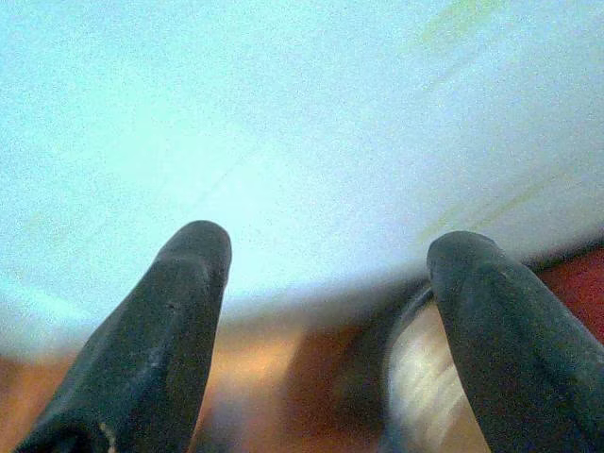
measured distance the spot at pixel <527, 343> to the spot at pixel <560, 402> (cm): 1.0
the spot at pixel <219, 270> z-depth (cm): 8.7
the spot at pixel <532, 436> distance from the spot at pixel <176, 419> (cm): 5.8
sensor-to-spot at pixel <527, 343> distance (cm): 6.3
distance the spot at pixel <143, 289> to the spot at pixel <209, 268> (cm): 1.5
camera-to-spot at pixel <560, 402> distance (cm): 5.6
